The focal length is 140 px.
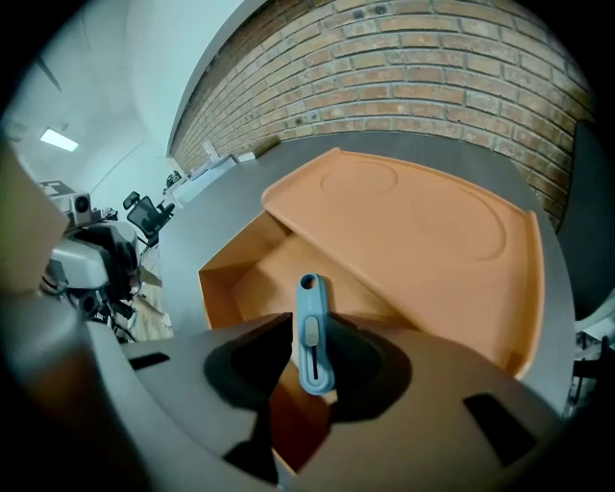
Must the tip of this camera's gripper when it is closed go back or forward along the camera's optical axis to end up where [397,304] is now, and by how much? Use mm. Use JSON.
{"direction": "back", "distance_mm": 42}

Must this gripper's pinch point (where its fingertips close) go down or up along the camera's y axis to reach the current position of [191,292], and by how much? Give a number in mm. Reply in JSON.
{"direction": "down", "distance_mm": 35}

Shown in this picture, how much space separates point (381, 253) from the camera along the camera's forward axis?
0.277 ft

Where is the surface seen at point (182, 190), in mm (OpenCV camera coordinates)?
(-1062, -444, 954)

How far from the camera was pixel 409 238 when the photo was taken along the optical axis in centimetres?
8.3

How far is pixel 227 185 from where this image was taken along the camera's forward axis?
516mm

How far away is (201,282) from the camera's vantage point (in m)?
0.14

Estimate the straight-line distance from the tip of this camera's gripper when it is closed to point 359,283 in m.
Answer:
0.07

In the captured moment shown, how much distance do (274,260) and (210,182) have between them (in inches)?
51.16

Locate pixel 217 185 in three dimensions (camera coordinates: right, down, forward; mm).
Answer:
(-414, -264, 578)

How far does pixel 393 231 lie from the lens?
0.295ft

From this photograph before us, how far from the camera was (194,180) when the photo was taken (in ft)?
3.35

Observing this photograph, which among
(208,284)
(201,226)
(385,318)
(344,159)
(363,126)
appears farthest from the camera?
(363,126)

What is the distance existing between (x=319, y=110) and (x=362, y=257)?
2.278 feet

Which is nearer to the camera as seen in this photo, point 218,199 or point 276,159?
point 218,199

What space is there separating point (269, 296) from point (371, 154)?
1.287 ft

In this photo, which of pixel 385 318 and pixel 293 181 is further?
pixel 293 181

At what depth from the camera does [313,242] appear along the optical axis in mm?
107

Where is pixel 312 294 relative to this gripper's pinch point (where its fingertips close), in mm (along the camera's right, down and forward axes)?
(12, -7, 18)

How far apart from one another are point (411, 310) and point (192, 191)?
1.46 meters

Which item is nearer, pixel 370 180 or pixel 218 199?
pixel 370 180

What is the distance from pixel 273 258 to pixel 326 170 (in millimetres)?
132

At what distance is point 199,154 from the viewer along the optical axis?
1439mm

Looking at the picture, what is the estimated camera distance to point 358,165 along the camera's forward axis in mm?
151

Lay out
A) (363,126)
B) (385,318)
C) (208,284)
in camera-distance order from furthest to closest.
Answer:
(363,126)
(208,284)
(385,318)

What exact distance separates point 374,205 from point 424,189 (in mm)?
50

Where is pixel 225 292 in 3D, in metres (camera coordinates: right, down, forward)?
(-0.105, 0.063, 0.165)
